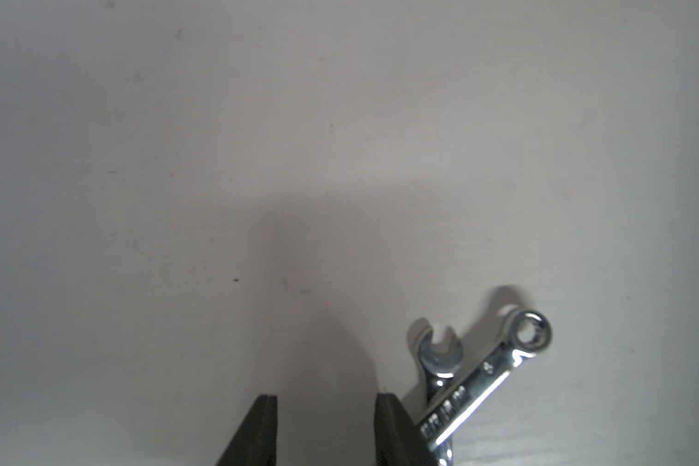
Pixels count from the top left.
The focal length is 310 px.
### Tell me the end-effector-frame translation to the small wrench located at <441, 366>. Answer in cm. A rough figure will do. Number only. Use signs: + is left and down and forward.
-4, -1, 1

### Exercise: find the lateral displacement from the fingertips to the larger wrench located at <457, 403>. Answer in cm. A rough figure will do. Number only. Use signs: + is left.
-4

### Find the distance between the larger wrench located at <457, 403> and the camera. Answer in cm. A rough figure will do. Number only.
10

